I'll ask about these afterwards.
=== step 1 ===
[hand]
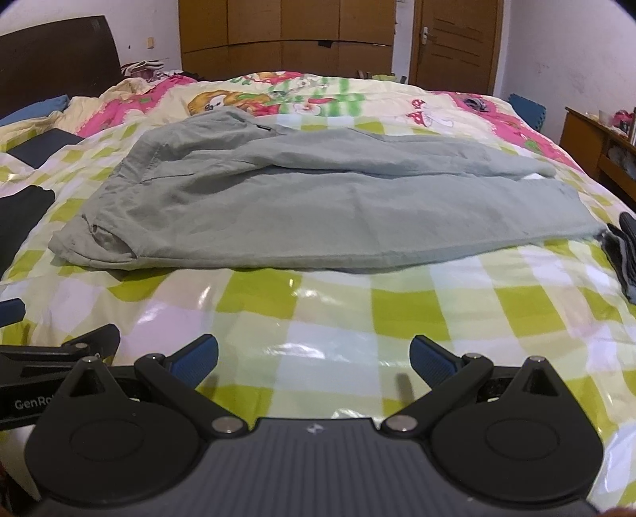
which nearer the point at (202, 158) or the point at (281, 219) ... the point at (281, 219)
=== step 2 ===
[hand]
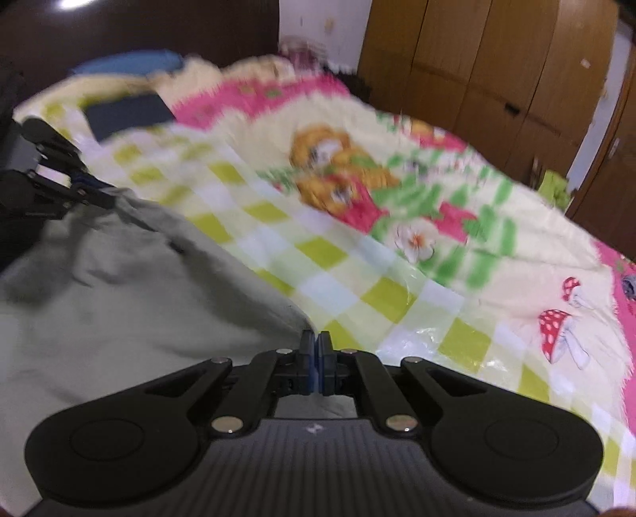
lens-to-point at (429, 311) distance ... 0.340 m
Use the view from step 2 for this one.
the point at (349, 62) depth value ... 1.804 m
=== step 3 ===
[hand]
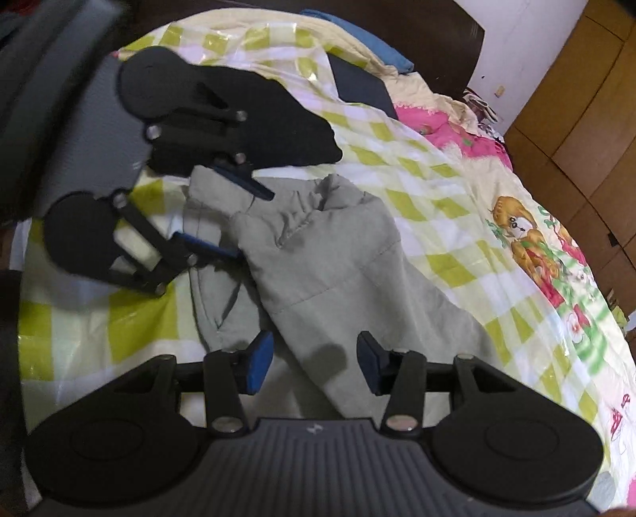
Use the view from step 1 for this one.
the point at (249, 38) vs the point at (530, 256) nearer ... the point at (530, 256)
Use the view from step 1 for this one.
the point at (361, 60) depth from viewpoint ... 1.824 m
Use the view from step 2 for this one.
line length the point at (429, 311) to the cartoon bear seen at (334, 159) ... 0.356 m
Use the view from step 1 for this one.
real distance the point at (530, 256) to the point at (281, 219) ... 0.256 m
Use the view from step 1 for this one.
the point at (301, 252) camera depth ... 0.217 m
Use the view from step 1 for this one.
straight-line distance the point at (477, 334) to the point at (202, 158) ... 0.372 m
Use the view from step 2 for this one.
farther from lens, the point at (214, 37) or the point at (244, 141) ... the point at (214, 37)
